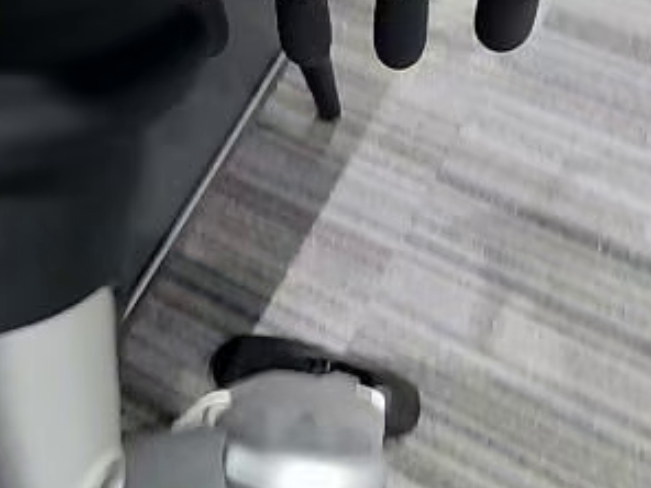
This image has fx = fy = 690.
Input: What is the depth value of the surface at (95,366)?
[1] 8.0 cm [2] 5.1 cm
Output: [1] 8.0 cm
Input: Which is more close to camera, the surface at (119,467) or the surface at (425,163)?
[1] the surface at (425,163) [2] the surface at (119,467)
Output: [2] the surface at (119,467)
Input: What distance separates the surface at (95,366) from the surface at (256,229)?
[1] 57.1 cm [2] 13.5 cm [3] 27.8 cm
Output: [1] 57.1 cm
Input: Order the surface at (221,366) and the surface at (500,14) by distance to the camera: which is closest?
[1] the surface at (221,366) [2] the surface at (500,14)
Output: [2] the surface at (500,14)
